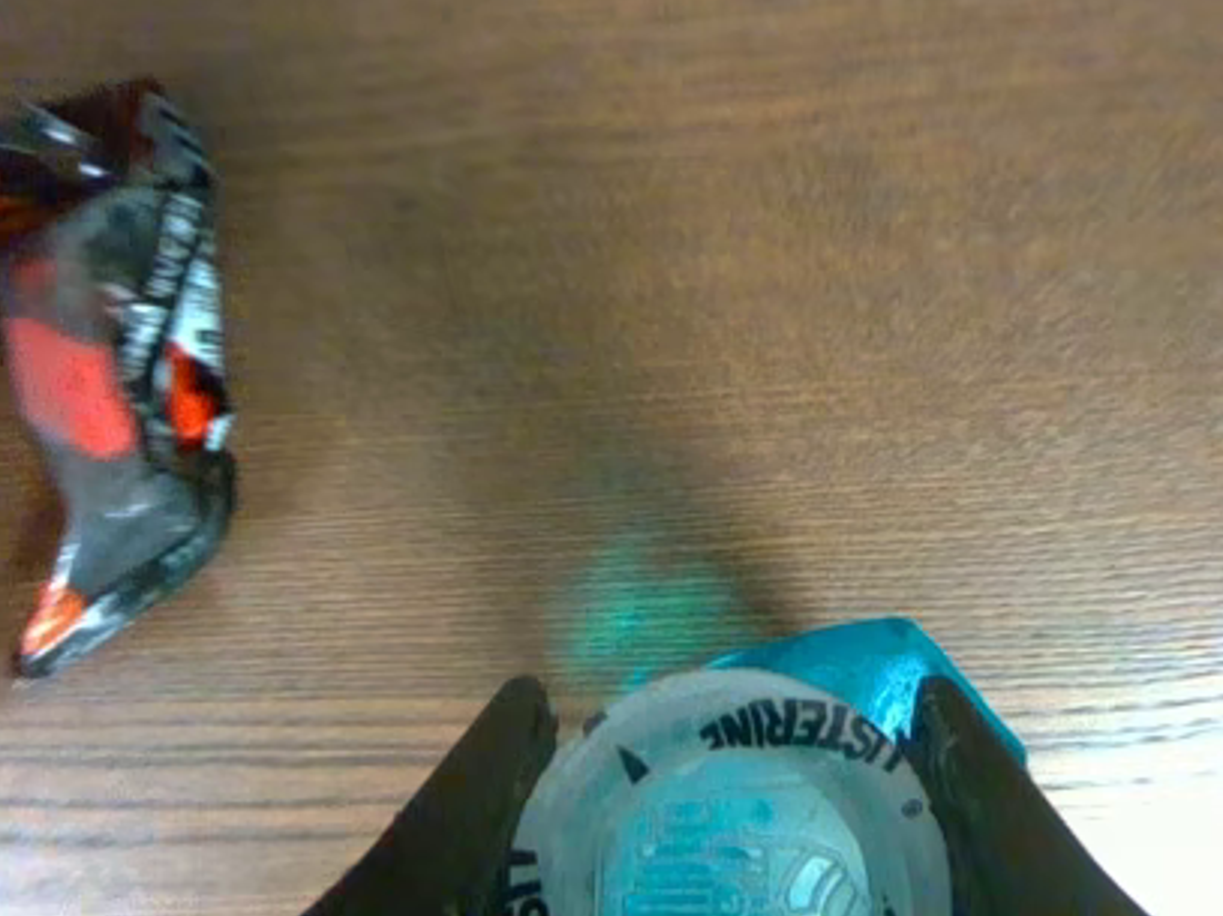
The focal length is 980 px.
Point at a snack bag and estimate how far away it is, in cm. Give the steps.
Location: (91, 259)
Endpoints: (48, 105), (151, 602)
Span in the image = sqrt((151 - 48)^2 + (602 - 105)^2) = 508 px
True span: about 12.6 cm
Depth = focal length * true span / span in the image = 980 * 12.6 / 508 = 24.3 cm
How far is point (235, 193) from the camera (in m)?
0.256
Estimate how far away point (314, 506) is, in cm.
25.4
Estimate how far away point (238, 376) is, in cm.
25.5
